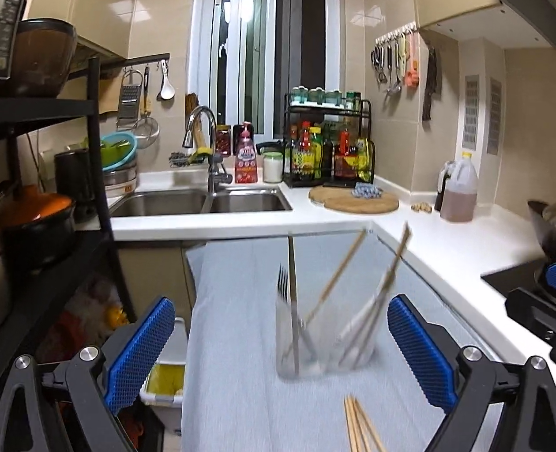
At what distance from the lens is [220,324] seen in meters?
0.456

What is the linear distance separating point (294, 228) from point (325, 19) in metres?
1.153

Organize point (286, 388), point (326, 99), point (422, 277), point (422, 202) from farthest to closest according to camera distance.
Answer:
point (326, 99) → point (422, 202) → point (422, 277) → point (286, 388)

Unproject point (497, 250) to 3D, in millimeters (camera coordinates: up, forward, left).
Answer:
(-74, 589, -629)

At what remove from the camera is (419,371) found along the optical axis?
0.077 meters

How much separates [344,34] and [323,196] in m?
0.885

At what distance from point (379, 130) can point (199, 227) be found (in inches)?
34.36

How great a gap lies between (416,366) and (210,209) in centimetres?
94.1

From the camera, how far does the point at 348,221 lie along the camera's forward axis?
2.658 ft

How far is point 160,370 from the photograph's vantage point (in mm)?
822

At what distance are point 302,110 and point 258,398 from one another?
1.084 meters

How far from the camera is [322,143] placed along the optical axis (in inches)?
46.25

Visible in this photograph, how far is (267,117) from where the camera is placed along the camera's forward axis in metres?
1.290

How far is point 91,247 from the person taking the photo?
58.4 cm

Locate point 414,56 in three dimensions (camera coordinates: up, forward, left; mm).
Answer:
(619, 761, -498)

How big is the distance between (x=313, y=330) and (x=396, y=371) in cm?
17.1

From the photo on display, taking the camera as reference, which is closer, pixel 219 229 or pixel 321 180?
pixel 219 229

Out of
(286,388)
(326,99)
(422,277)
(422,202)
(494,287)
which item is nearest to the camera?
(286,388)

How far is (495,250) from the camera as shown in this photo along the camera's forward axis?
594mm

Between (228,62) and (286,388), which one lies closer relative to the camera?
(286,388)

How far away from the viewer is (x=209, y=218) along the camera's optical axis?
31.69 inches

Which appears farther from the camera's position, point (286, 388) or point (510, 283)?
point (510, 283)

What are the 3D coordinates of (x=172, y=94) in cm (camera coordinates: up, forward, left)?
(59.9, 107.5, 48.5)
